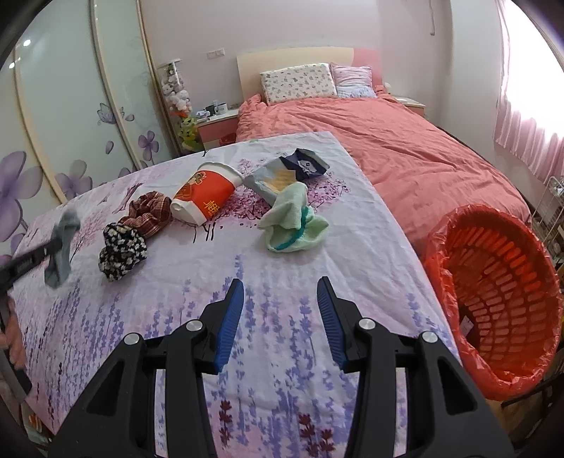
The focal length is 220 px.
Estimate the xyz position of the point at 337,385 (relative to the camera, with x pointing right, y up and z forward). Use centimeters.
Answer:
(4.0, -11.0, 12.1)

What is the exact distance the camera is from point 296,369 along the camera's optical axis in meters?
0.135

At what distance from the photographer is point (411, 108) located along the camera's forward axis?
68.03 inches

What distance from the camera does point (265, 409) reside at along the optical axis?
114 mm

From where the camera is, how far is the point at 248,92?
1769 mm

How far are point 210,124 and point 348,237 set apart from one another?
191.2 centimetres

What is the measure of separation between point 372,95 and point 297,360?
2228 mm

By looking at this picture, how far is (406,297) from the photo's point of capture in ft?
0.520

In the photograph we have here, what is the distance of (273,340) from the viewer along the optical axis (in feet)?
0.504

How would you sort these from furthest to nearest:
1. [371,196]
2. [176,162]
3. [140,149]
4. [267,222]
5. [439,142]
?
[140,149] → [439,142] → [176,162] → [371,196] → [267,222]

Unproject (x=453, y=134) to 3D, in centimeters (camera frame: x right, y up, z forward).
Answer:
(222.0, 122.5, 193.7)

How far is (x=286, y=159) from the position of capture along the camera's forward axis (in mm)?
268

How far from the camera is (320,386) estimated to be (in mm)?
123

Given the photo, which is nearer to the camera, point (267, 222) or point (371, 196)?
point (267, 222)

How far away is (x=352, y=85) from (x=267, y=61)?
0.834 meters

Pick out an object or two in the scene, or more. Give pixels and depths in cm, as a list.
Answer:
- floral sheet (282,282): 19.1 cm
- green cloth (293,221): 21.2 cm
- paper cup (204,197): 24.7 cm

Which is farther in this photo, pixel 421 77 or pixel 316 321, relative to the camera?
pixel 421 77

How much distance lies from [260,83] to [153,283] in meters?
2.094
